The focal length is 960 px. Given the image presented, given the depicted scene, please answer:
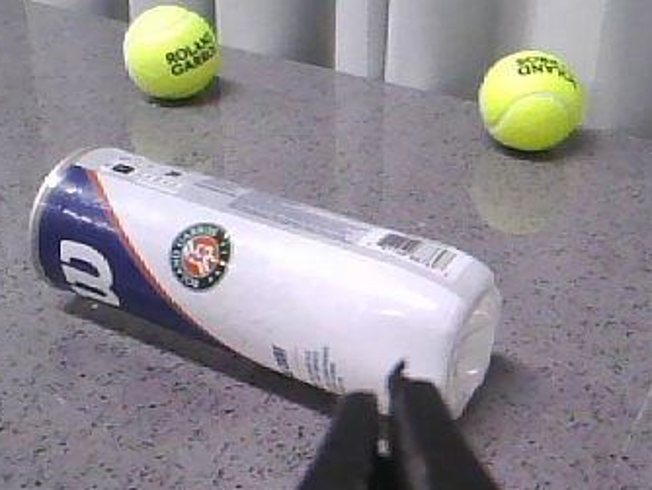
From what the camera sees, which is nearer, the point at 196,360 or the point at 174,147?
the point at 196,360

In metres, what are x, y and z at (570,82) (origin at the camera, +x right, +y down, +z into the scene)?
(0.163, -0.108, 0.629)

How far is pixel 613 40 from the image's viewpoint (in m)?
0.662

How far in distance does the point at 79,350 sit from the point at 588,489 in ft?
0.767

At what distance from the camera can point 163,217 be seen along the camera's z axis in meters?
0.423

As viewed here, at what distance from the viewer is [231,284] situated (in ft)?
1.325

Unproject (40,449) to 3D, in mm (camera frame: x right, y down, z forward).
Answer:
(-114, 81, 397)

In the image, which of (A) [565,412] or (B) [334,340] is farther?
(A) [565,412]

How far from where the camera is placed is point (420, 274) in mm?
379

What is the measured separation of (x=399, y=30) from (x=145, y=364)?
0.394 metres

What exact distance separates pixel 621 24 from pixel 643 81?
0.049 meters

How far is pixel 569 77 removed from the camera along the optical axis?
24.94 inches

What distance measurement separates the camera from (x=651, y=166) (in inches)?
25.09

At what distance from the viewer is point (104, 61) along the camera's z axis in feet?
2.605

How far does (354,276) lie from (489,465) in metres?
0.094

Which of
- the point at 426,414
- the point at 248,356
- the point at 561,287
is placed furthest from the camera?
the point at 561,287

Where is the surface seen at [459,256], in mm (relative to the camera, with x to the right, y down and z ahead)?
(55, 5, 391)

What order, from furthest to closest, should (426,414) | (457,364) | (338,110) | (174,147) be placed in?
(338,110), (174,147), (457,364), (426,414)

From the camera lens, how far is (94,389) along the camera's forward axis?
1.407ft

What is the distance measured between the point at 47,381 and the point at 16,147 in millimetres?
257

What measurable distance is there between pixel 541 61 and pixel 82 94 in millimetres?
341

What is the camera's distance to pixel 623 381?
43.8 centimetres

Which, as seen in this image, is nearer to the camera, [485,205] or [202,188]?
[202,188]
